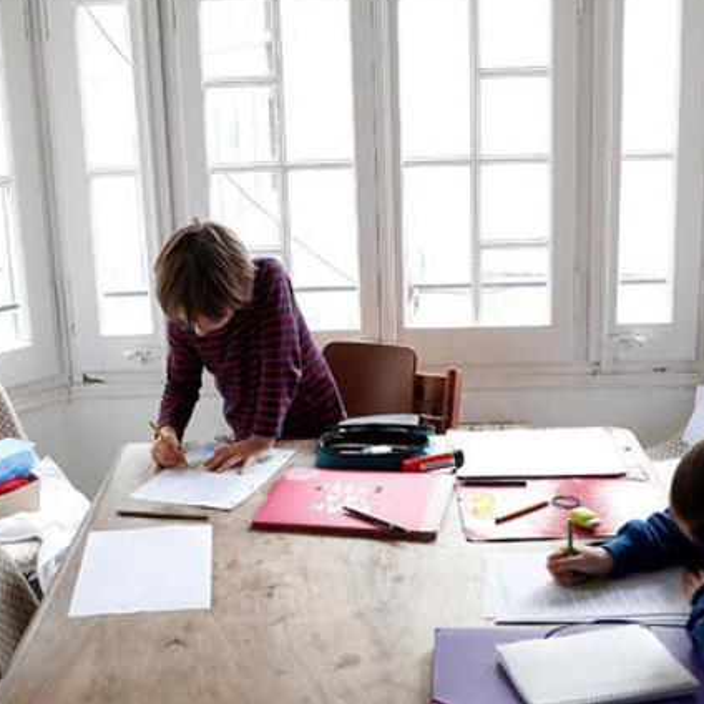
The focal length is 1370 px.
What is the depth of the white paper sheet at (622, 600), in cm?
241.0
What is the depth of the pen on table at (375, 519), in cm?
279.7
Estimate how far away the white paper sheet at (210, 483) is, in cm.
305.5
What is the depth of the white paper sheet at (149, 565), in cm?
261.1
